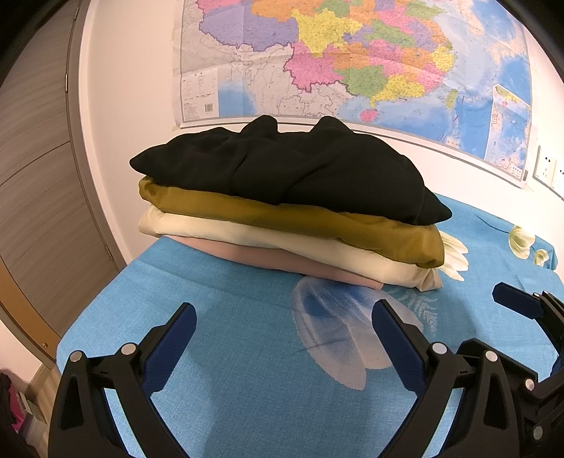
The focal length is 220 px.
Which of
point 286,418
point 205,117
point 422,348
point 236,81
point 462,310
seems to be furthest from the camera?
point 205,117

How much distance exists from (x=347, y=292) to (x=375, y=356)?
8.1 centimetres

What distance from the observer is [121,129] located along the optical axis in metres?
0.605

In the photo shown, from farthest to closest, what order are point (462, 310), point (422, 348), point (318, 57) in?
point (318, 57) → point (462, 310) → point (422, 348)

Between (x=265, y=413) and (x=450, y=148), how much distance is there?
51.5 centimetres

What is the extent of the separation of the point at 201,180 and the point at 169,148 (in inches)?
3.96

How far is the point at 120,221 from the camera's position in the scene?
964 millimetres

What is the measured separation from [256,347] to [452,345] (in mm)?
209

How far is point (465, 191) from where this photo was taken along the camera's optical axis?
341mm

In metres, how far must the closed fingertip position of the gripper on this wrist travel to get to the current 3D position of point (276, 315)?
0.088

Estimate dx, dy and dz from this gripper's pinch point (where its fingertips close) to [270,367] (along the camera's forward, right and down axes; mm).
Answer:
(34, -10, 72)

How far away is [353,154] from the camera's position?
0.216 m

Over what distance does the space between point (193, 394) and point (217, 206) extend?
7.82 inches

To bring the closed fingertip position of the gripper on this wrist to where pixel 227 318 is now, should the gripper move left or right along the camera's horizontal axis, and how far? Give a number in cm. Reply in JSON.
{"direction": "left", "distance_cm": 5.4}

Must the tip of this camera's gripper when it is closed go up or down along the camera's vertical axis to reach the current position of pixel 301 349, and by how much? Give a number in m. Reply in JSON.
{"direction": "down", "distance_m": 0.061}

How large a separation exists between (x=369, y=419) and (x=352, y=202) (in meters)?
0.202

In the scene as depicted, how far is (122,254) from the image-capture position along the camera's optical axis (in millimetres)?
1060

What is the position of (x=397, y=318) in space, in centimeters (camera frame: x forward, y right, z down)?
(8.6, 5.3, 3.4)

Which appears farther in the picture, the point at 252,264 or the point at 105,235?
the point at 105,235

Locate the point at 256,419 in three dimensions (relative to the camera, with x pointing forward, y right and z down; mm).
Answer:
(126, -20, 136)

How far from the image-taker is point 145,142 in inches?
23.58

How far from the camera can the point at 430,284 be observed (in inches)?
8.60

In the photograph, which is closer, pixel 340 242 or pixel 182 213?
pixel 340 242

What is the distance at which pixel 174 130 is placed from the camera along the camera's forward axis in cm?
53.1

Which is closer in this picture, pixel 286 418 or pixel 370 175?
pixel 286 418

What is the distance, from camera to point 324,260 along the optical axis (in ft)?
0.730

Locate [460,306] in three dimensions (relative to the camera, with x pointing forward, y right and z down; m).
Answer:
(0.202, 0.230, 0.081)
